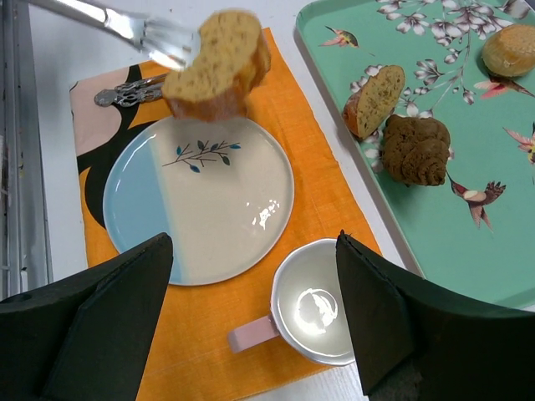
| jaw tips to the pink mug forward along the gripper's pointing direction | 3.0 centimeters. |
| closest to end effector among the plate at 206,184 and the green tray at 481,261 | The plate. |
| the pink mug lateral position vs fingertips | 4.3 centimeters right. |
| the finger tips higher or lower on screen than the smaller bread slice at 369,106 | Lower. |
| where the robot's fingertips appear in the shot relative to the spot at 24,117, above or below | Below. |
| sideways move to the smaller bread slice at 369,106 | 11.4 centimeters right. |
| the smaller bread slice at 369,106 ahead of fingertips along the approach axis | 22.6 centimeters. |
